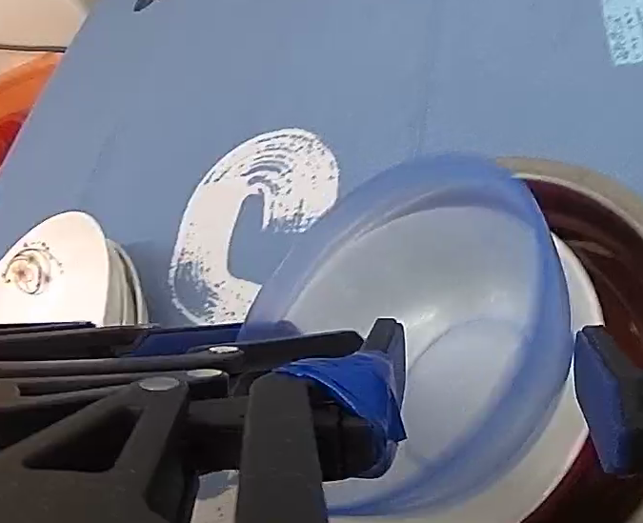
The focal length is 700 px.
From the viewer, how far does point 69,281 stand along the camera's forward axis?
0.38 meters

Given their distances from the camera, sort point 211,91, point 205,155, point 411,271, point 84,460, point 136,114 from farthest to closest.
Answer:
point 136,114 > point 211,91 > point 205,155 > point 411,271 > point 84,460

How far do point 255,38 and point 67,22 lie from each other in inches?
19.52

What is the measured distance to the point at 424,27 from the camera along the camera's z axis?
0.36 metres

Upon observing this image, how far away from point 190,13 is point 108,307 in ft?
1.03

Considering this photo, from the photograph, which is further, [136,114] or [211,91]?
[136,114]

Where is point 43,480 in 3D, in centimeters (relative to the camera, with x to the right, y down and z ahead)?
(-3.2, 2.4, 7.2)

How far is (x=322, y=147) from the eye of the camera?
35.4cm

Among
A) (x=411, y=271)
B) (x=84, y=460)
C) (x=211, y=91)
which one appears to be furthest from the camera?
(x=211, y=91)

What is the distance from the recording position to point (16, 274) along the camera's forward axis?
1.315ft

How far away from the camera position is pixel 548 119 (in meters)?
0.28

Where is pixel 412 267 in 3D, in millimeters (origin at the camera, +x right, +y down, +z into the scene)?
(22, 1, 175)

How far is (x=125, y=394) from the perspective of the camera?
95mm

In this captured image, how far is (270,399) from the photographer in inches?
3.57

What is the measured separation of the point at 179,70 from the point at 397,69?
0.20 m

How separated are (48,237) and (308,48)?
18.9 centimetres

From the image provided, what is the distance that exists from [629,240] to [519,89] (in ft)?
0.43

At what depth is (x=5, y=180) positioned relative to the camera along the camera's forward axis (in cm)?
56.7

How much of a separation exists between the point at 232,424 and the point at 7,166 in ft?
1.85

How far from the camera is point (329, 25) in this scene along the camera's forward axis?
16.23 inches

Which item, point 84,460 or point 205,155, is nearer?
point 84,460

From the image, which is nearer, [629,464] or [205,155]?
[629,464]

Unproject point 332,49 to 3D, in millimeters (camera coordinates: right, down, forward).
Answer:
(4, -121, 397)
